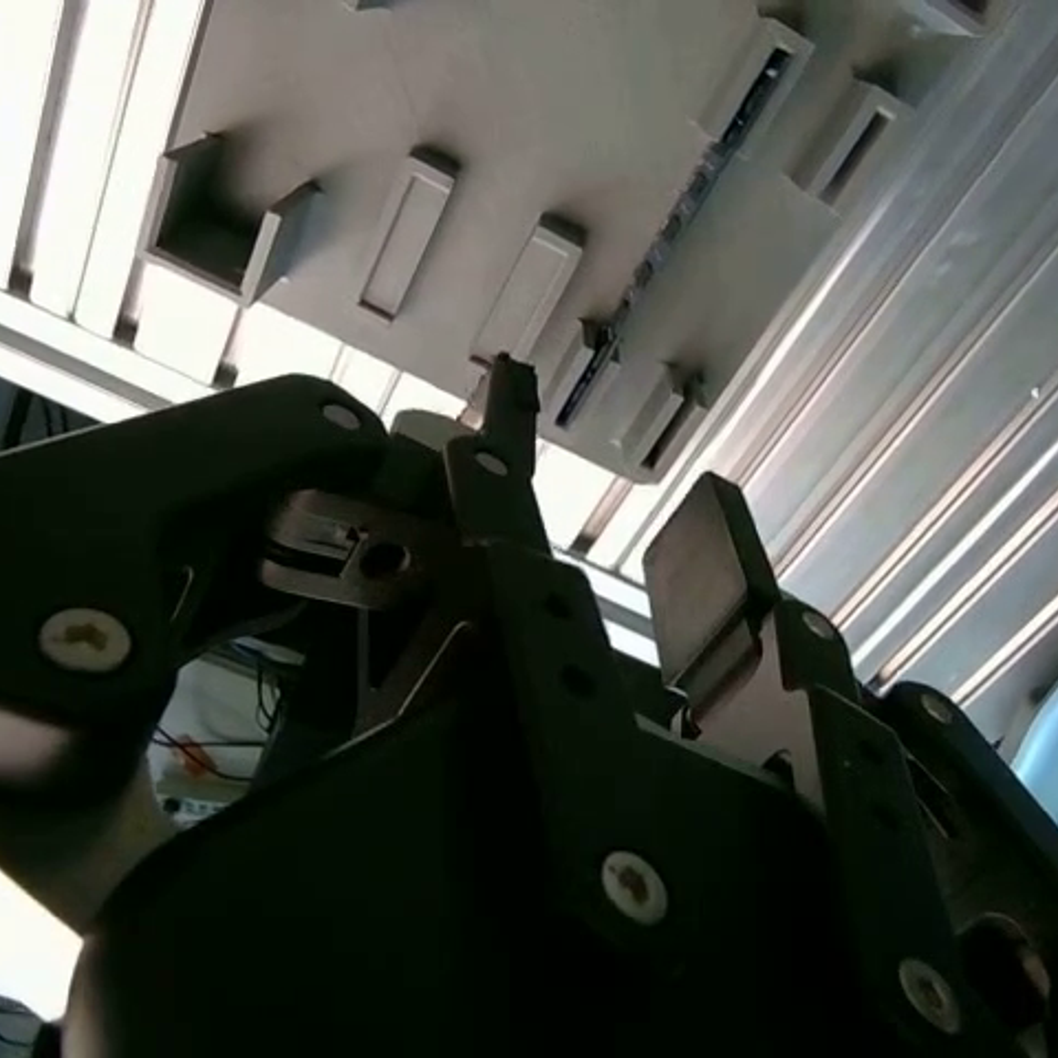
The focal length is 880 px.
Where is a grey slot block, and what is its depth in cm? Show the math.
Location: (424, 186)
Opposite edges: (370, 309), (438, 156)
Size in the image = sqrt((438 - 370)^2 + (309 - 156)^2) = 167 px
Real size: about 5.7 cm
Depth = focal length * real size / size in the image = 880 * 5.7 / 167 = 30.0 cm
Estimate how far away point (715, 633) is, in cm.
13.2
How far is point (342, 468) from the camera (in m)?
0.11
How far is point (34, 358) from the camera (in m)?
0.34
